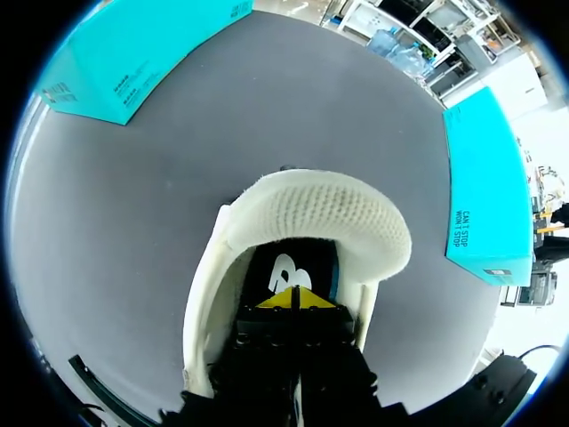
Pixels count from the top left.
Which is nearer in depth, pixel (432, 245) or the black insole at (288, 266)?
black insole at (288, 266)
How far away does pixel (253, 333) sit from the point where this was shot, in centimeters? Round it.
7
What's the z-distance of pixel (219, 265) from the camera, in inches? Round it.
3
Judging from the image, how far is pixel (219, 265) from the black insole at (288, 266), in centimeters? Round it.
6
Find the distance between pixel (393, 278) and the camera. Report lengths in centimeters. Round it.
17
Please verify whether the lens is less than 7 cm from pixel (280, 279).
no
